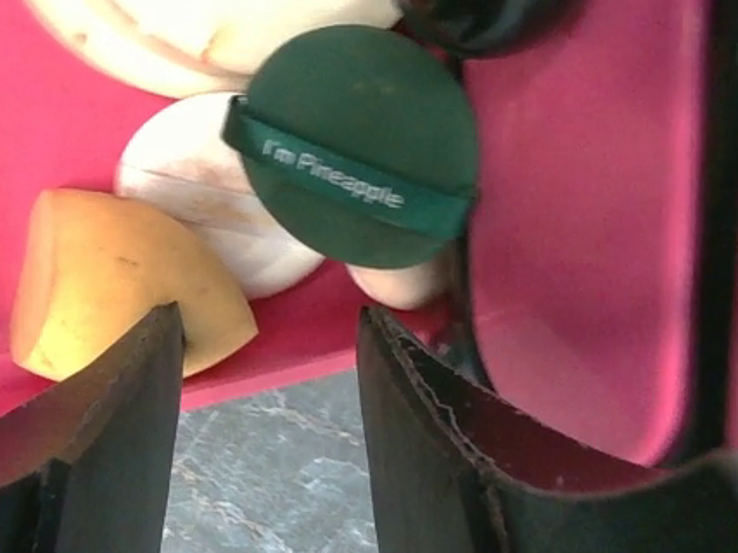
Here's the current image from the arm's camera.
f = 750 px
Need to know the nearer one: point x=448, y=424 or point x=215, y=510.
point x=448, y=424
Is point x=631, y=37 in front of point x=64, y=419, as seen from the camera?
Nope.
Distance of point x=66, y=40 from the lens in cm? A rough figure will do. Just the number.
14
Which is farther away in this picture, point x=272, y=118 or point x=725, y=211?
point x=272, y=118
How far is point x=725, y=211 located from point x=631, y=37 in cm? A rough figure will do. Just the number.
3
